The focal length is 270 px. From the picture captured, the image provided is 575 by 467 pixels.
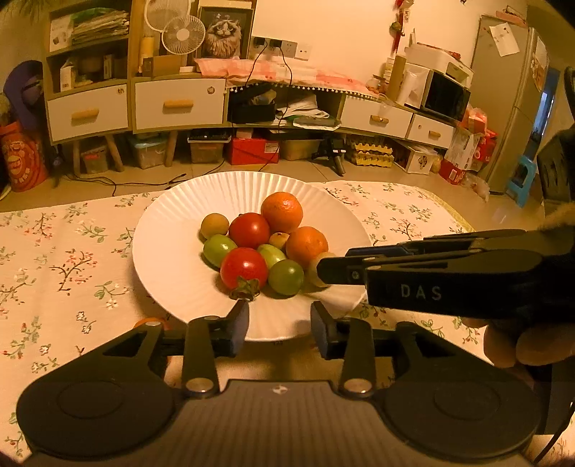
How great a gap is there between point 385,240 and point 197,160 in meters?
1.010

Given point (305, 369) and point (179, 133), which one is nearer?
point (305, 369)

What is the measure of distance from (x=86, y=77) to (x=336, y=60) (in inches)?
49.13

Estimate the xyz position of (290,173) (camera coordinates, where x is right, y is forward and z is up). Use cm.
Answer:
(4.8, 115.8, 32.0)

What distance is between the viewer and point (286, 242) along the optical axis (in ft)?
0.789

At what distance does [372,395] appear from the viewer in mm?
55

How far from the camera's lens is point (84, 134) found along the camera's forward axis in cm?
79.6

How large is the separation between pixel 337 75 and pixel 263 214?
3.980 ft

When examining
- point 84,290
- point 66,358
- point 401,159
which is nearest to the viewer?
point 66,358

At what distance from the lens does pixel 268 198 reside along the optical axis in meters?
0.253

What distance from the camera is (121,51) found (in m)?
0.733

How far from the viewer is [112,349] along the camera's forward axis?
0.229 ft

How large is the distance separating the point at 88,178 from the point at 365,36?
63.08 inches

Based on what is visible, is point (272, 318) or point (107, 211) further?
point (107, 211)

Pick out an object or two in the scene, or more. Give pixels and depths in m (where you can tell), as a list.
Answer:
- plate (172,252): 0.218 m
- flowered counter (53,252): 0.211 m
- pale fruit (313,269)

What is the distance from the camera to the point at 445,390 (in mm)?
49

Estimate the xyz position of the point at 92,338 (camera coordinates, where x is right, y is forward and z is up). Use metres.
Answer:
(-0.146, 0.163, -0.072)

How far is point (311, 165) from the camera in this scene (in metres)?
1.269
